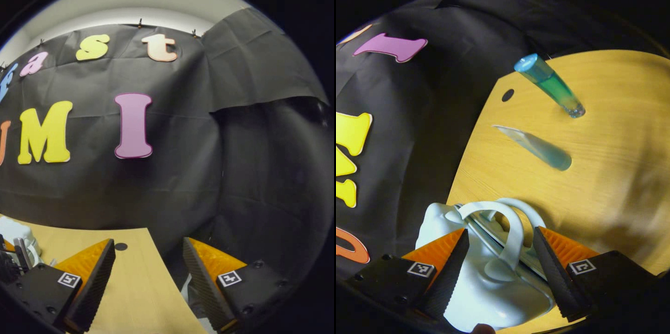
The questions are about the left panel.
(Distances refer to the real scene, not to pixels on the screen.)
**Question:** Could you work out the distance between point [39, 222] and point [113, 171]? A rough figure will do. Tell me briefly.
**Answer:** The distance is about 53 cm.

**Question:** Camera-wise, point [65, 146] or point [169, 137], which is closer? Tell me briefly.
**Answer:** point [65, 146]

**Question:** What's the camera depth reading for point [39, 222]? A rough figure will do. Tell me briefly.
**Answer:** Looks like 60 cm.

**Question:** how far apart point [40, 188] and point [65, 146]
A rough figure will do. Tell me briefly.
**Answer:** Estimated: 27 cm.

